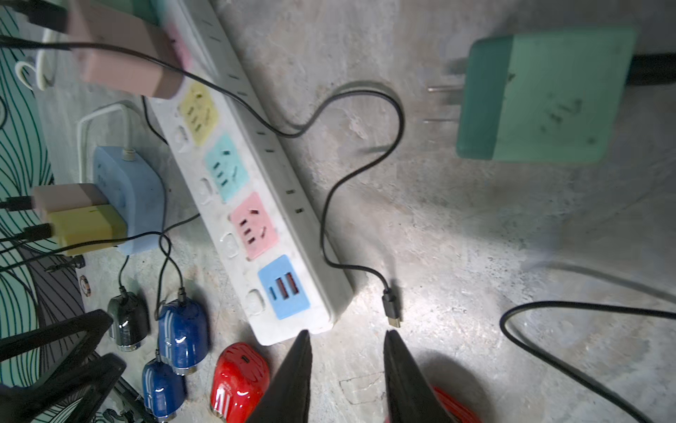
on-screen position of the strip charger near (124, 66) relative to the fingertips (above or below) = above
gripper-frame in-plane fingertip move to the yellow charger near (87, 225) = left by 25.1 cm; down by 2.8 cm
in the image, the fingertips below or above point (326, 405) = above
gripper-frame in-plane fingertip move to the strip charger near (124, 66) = left by 12.9 cm; up by 9.5 cm
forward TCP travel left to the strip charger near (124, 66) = 9.4 cm
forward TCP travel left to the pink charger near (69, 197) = 15.3 cm
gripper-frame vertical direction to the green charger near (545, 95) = up
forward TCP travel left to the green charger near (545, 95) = 2.7 cm
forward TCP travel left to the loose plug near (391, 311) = 4.2 cm
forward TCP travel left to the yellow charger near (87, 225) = 13.5 cm
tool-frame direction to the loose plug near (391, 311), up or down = down
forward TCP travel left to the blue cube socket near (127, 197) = 15.5 cm
